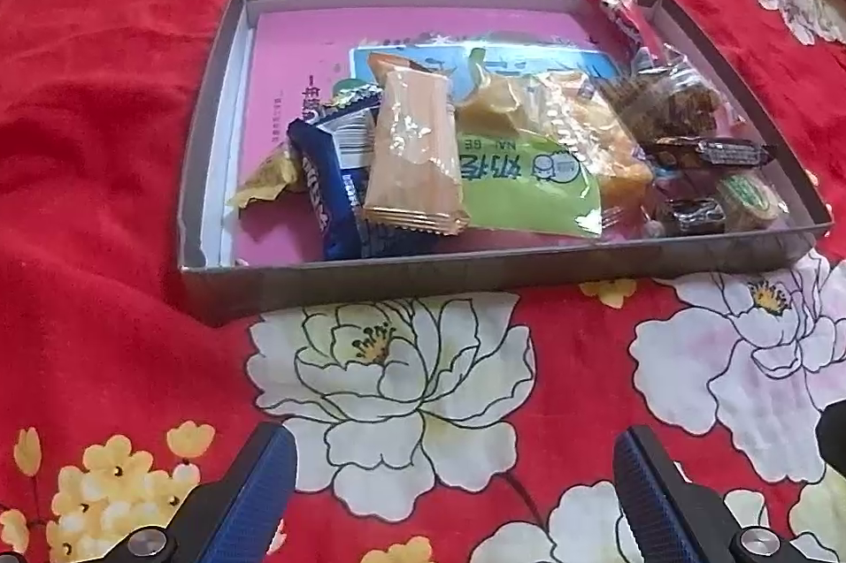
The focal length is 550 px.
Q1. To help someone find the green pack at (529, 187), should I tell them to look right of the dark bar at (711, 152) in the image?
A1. No

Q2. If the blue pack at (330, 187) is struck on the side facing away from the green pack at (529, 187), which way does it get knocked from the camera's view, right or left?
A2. Right

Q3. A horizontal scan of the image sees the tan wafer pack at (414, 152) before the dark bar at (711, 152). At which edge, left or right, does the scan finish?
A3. Right

